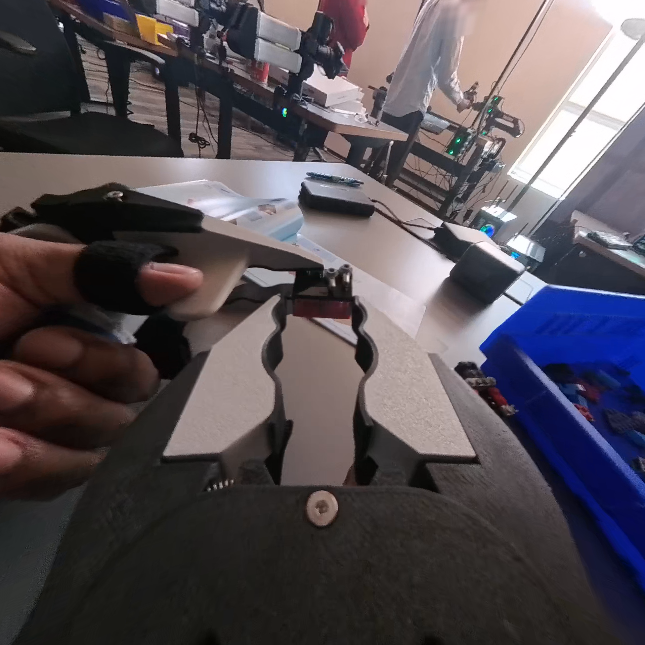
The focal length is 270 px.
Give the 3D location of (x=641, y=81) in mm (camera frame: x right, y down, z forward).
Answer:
(2755, -2083, 2335)

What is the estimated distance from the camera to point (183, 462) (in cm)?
6.1

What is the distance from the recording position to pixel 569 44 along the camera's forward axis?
97.28 inches

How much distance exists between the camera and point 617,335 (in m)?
0.326

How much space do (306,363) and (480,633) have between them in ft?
0.621

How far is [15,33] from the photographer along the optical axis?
874 millimetres

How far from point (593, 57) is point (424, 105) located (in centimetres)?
181.9

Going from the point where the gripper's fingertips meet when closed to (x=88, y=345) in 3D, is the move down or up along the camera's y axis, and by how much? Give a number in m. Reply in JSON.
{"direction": "down", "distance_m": 0.024}

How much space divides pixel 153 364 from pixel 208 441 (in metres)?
0.093

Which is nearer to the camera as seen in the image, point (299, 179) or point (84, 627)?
point (84, 627)

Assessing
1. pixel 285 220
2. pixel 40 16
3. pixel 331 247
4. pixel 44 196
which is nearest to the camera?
pixel 44 196

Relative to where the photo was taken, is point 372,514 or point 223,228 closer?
point 372,514

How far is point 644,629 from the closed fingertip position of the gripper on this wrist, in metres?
0.277

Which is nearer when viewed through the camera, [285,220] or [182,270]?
[182,270]

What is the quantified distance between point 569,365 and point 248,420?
42.1 cm

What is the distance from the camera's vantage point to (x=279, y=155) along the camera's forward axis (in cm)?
334.9

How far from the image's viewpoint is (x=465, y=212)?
308.0 centimetres

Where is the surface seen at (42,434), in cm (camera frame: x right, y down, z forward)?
(-9.5, 3.8, 9.2)

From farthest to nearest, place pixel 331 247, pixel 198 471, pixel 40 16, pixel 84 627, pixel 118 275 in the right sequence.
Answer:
pixel 40 16
pixel 331 247
pixel 118 275
pixel 198 471
pixel 84 627

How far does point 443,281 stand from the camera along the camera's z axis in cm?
40.5

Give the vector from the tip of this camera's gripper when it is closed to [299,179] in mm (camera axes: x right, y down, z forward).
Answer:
(-44, -263, 373)

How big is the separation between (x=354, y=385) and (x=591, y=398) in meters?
0.282

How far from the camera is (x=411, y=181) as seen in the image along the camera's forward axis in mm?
2943

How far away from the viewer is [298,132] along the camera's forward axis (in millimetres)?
1130

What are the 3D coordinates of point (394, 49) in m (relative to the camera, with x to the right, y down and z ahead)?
(0.823, -3.133, 3.106)

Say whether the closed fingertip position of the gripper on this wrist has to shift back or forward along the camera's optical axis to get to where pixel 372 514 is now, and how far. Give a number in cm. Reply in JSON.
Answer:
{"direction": "back", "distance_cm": 10.3}
